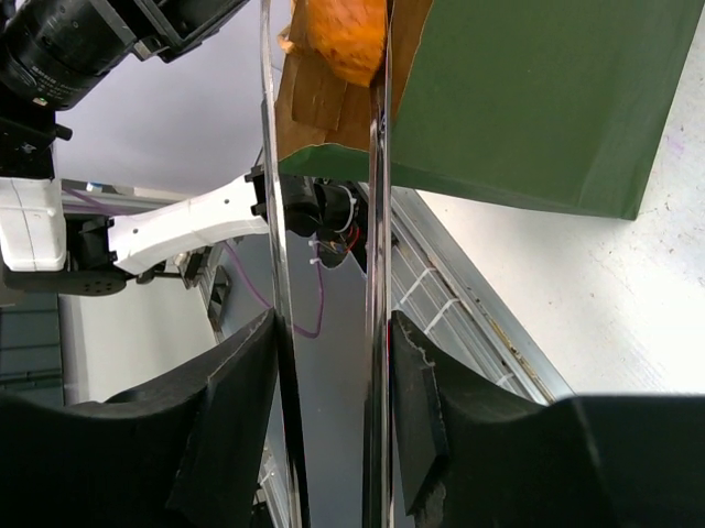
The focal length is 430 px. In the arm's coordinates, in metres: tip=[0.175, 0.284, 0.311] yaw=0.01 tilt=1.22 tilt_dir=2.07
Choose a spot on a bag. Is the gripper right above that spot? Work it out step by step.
Bag: at (532, 105)
Spot straight below the gripper: (643, 315)
Offset right in the picture ~ 0.018 m (measured parallel to the ground, though from here the point appears left of the landing spot)
Offset up in the picture ~ 0.102 m
Picture right, in the arm's axes = (cos(yaw), sin(yaw)) = (cos(0.01), sin(0.01)) = (1.000, 0.010)
Picture up, in the arm's axes = (-sin(yaw), cos(yaw)) = (-0.010, 1.000)
Move = offset right * picture right + offset up * picture up = 0.018 * (1.000, 0.010) + 0.102 * (-0.010, 1.000) = (0.017, 0.102) m
Target = tip + move = (0.175, 0.284) + (0.017, 0.102) = (0.192, 0.386) m
Length of the move = sqrt(0.017**2 + 0.102**2) = 0.103 m
Lined up (within 0.02 m)? 0.103 >= 0.02, so no
